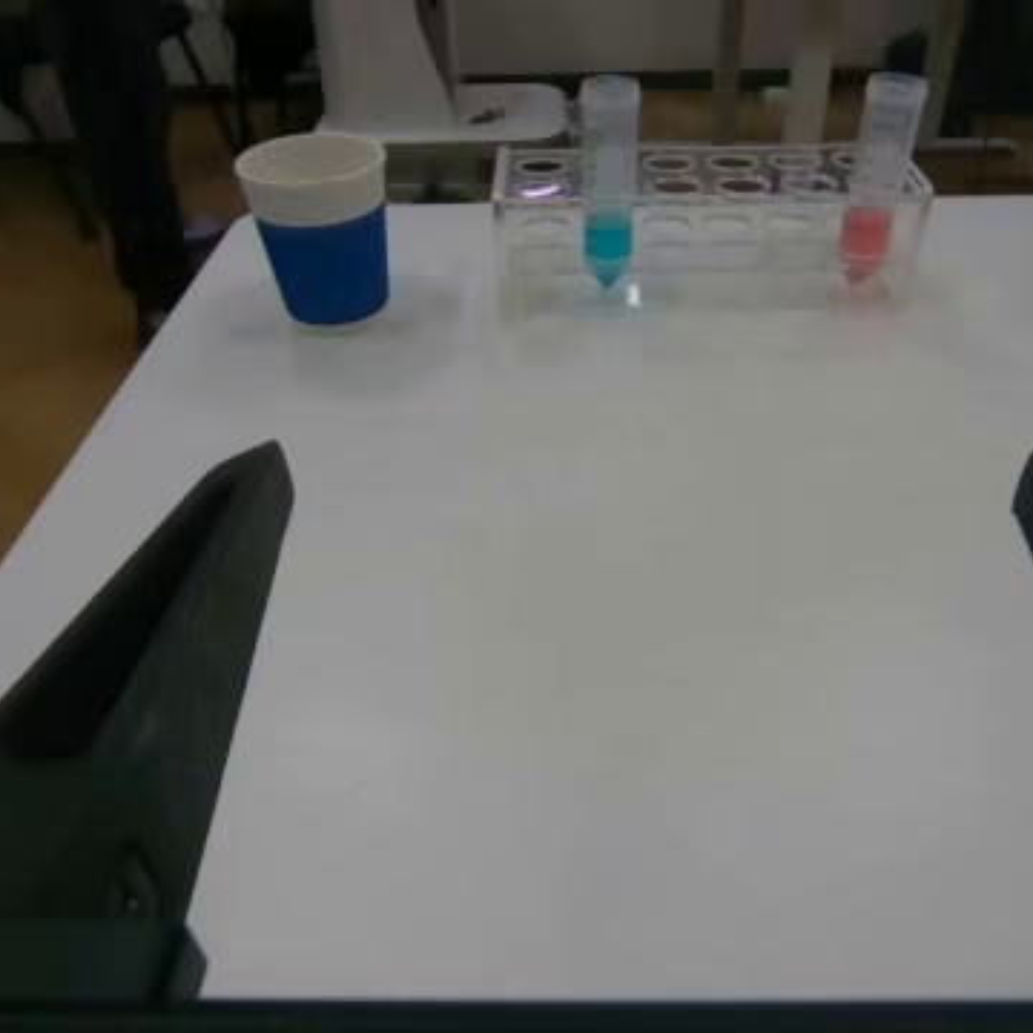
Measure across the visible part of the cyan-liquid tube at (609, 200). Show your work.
True size ≈ 10.9 cm
Edge pixels: (609, 76), (609, 285)
Size in pixels = 285 - 76 = 209 px
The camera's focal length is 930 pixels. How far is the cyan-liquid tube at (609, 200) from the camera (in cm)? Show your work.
Distance = focal length * true size / size in pixels = 930 * 10.9 / 209 = 48.5 cm
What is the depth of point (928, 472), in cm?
42.7
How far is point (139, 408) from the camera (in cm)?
47.0
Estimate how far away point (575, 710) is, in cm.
32.6
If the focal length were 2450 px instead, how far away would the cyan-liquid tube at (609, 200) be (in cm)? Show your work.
Distance = focal length * true size / size in pixels = 2450 * 10.9 / 209 = 127.8 cm
